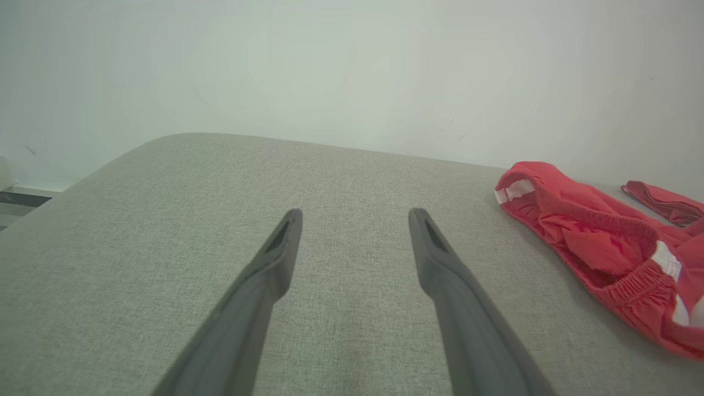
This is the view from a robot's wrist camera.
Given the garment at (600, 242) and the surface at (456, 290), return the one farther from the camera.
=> garment at (600, 242)
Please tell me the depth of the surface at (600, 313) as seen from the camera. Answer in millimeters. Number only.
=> 216
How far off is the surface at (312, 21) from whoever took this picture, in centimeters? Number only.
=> 50.1
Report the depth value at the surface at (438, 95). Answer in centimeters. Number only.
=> 56.9
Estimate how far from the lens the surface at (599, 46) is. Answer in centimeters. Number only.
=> 51.6
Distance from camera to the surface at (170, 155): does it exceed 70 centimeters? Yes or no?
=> no
